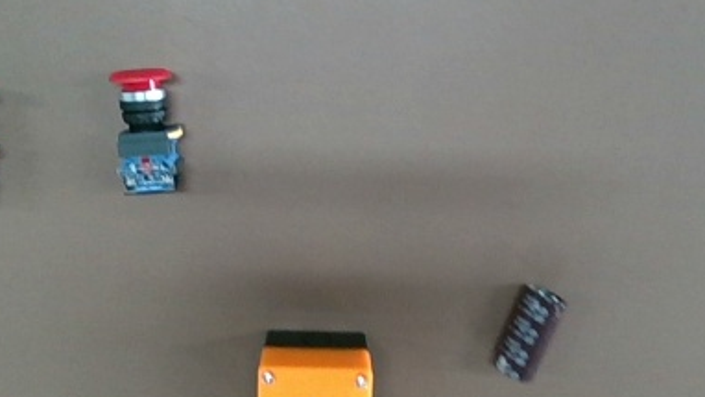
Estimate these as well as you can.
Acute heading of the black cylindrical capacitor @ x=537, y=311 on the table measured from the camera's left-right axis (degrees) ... 66°
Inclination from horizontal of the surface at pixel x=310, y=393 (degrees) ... 4°
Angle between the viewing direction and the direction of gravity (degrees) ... 13°
